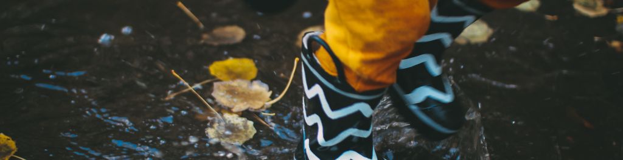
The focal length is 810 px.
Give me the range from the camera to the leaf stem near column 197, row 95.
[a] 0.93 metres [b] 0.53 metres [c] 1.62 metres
a
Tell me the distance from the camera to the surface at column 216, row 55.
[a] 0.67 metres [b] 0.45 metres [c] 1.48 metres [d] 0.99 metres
d
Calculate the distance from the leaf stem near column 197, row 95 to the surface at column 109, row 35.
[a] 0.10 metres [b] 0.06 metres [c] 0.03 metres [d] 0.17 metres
d
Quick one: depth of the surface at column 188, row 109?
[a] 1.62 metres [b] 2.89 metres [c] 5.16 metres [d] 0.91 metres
d
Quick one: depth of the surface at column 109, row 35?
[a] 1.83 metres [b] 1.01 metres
b
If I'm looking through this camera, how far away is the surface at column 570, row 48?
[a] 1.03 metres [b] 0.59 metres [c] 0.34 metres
a
